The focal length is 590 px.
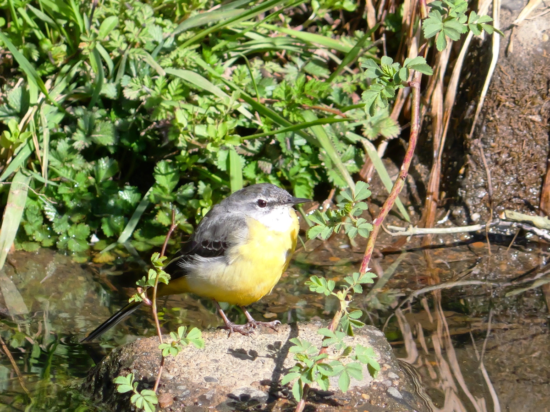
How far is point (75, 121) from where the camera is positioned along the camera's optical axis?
19.8 feet

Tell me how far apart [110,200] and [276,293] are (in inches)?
75.5

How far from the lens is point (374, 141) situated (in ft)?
21.4

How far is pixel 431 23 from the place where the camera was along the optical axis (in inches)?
132

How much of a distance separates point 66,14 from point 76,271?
2.51m

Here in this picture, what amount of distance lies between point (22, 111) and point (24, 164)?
0.53 meters

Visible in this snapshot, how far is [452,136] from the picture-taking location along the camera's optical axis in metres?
6.50

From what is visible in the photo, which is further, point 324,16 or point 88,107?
point 324,16

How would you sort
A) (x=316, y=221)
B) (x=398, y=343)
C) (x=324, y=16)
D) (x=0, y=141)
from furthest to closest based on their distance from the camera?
(x=324, y=16)
(x=0, y=141)
(x=398, y=343)
(x=316, y=221)

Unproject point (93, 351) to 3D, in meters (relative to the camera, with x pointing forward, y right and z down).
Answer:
(4.47, -1.38, 1.10)

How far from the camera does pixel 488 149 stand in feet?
20.7

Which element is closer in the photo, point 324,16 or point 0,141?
point 0,141

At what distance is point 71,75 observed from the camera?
5.93 m

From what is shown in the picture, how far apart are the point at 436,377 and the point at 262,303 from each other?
5.91 ft

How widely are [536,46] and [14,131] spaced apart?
17.1 ft

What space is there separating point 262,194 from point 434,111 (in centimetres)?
247

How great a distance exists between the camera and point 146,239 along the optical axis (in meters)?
5.91

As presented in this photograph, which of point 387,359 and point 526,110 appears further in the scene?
point 526,110

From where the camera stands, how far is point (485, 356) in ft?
14.0

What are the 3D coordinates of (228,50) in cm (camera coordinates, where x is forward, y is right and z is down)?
(641, -50, -169)

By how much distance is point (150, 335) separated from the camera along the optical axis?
4.73 meters

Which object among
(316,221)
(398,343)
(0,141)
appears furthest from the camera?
(0,141)

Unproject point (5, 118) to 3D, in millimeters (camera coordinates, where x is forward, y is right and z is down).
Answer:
(5660, -2579, -836)
